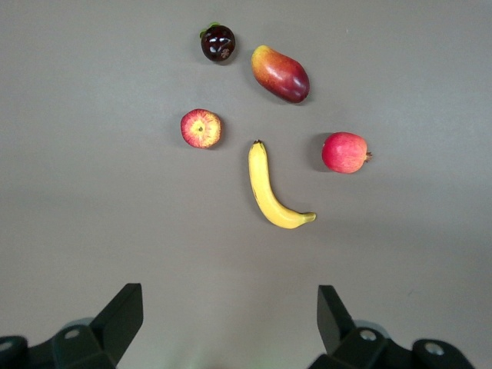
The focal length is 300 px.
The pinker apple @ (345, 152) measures 3.7 inches across.
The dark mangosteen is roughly 2.3 inches across.
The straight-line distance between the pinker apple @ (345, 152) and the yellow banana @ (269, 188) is 6.0 inches.
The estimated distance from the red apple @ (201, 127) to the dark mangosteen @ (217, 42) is 5.9 inches.
